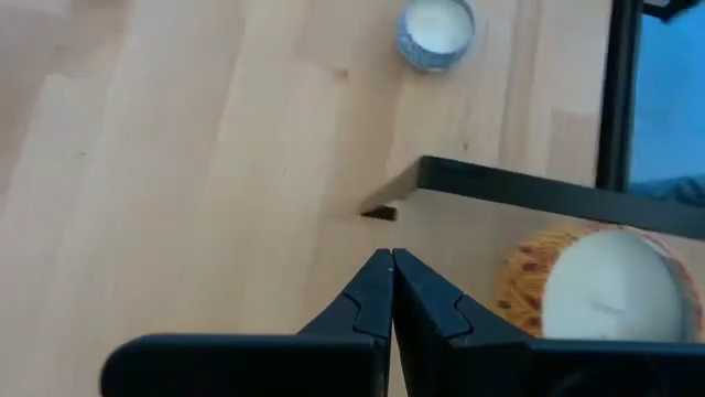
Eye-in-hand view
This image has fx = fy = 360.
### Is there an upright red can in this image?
Nope.

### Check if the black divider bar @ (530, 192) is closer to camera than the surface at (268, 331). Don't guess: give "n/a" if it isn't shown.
Yep.

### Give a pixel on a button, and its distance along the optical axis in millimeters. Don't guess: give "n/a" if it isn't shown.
n/a

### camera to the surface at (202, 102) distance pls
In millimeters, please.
293 mm.

